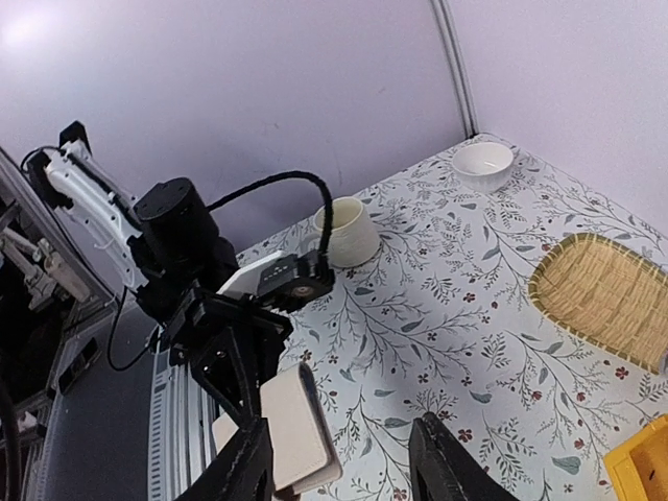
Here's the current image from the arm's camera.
[INFO] the spot at (136, 20) depth from viewpoint: 51 cm
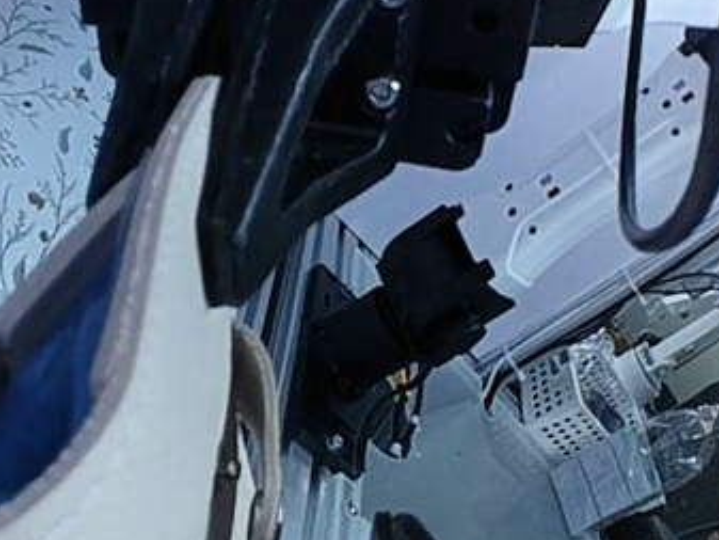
[INFO] the spot at (77, 195) depth from viewpoint: 42 cm
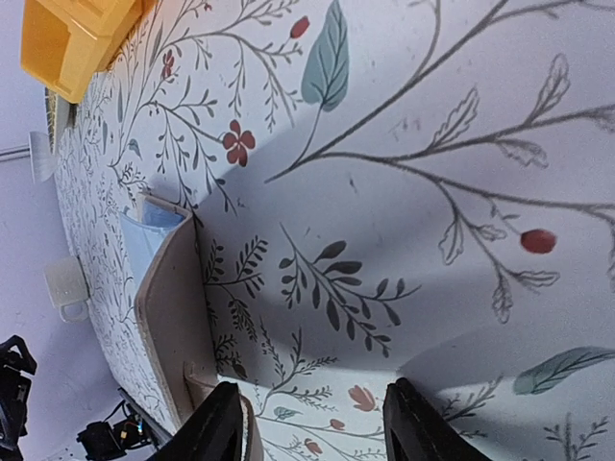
[INFO] the spot at (356, 372) depth from viewpoint: 10 cm
